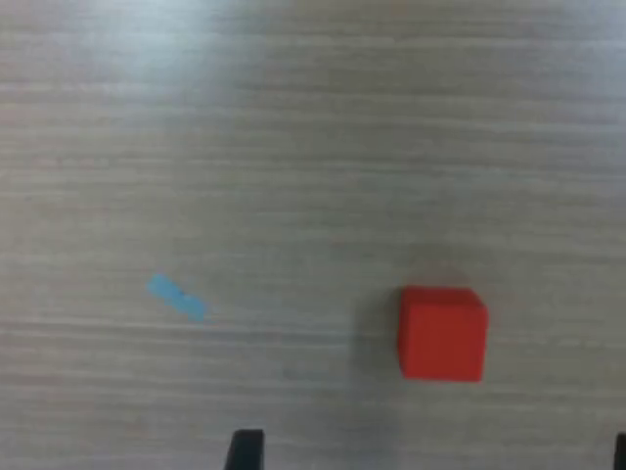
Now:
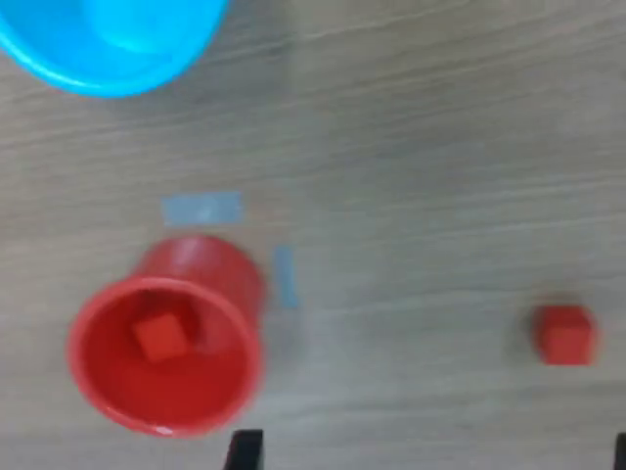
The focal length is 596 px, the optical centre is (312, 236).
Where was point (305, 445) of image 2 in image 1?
out of view
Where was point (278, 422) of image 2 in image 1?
out of view
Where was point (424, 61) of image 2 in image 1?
out of view
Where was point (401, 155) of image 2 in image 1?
out of view
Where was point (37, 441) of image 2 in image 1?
out of view
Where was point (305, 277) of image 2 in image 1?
out of view
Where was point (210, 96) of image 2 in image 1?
out of view
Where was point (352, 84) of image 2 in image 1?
out of view
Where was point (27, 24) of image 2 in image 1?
out of view
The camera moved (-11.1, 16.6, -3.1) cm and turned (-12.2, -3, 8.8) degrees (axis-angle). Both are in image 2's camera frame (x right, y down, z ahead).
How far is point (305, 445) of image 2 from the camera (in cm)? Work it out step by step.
Match in image 1: out of view, so can't triangulate
Estimated depth ≈ 40.8 cm
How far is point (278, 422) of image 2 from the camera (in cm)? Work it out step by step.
Match in image 1: out of view, so can't triangulate
Estimated depth ≈ 40.1 cm
